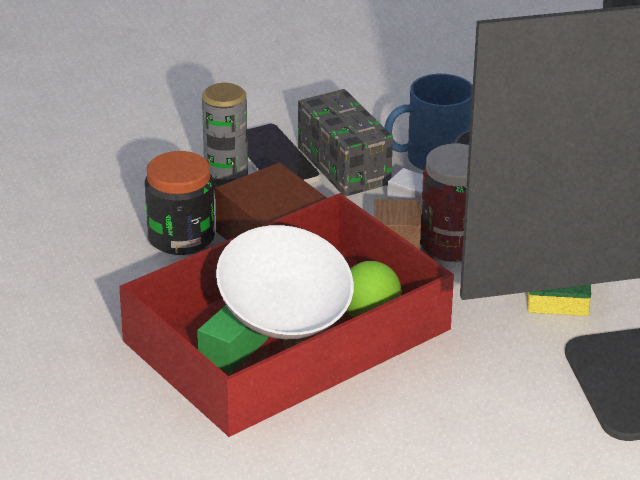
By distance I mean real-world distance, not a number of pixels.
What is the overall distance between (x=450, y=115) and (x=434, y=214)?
0.620 ft

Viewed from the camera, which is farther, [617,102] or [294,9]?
[294,9]

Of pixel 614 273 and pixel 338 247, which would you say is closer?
pixel 614 273

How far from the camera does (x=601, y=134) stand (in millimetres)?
1813

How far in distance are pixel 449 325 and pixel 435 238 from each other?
5.28 inches

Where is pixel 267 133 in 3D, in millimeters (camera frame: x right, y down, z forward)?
(-67, -135, 2411)

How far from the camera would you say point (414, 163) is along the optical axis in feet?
7.757

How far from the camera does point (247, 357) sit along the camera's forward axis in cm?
204.3

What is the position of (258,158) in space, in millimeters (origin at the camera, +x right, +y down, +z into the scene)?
(-77, -102, 2363)

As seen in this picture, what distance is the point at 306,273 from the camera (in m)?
2.068

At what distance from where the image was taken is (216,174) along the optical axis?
228.6 cm

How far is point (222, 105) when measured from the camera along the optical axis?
7.313 ft

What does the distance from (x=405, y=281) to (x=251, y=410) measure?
277 mm

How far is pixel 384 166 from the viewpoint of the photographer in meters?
2.311

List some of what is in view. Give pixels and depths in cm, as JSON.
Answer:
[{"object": "box", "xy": [227, 340], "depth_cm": 199.9}, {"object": "jar", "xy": [179, 202], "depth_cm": 215.7}]

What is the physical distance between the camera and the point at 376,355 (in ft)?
6.666

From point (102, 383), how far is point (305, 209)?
0.316 m

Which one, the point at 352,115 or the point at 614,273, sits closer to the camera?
the point at 614,273
